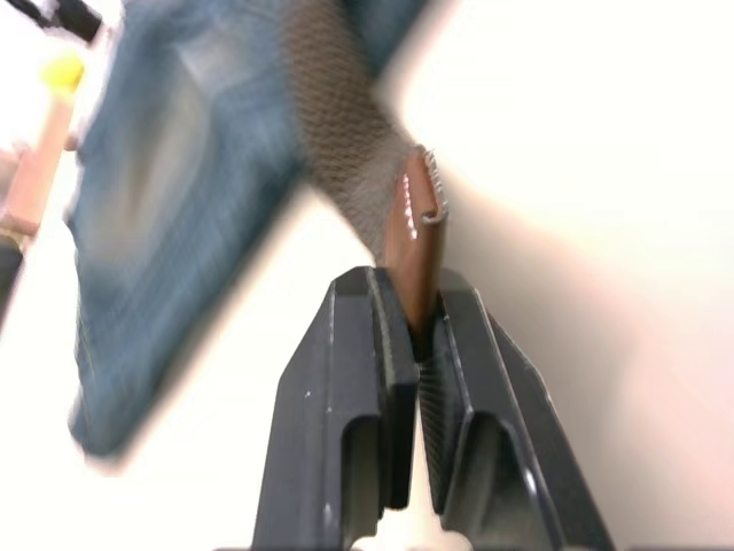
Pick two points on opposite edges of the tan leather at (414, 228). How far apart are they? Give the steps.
True span ≈ 2.6 cm
Edge pixels: (404, 314), (425, 149)
Span in pixels = √((425 - 404)² + (314 - 149)²) = 166 px
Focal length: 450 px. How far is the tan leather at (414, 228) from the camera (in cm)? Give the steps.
Depth = focal length · true span / span in pixels = 450 · 2.6 / 166 = 7.0 cm
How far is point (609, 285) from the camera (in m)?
0.095
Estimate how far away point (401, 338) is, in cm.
6.5
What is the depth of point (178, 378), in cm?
21.8
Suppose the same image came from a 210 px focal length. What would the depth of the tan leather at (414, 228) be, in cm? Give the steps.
Depth = focal length · true span / span in pixels = 210 · 2.6 / 166 = 3.3 cm
